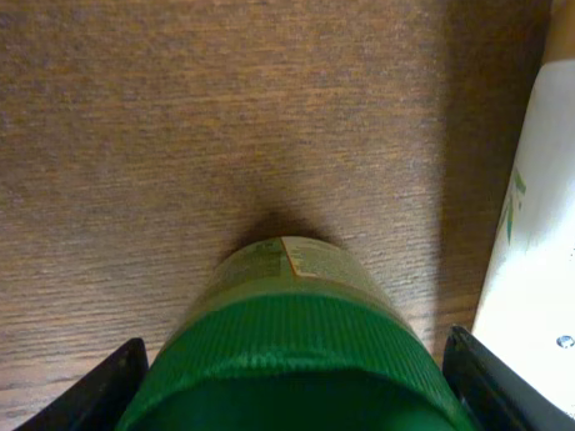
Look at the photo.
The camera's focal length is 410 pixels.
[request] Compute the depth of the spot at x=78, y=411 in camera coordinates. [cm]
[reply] Close to 6.2 centimetres.
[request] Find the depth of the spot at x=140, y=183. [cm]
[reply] The depth is 13.5 centimetres.
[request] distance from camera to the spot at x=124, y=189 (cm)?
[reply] 13.5 centimetres from the camera.
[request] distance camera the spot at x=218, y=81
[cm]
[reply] Somewhere near 13.1 centimetres.
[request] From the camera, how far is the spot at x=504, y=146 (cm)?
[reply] That's 14.3 centimetres.
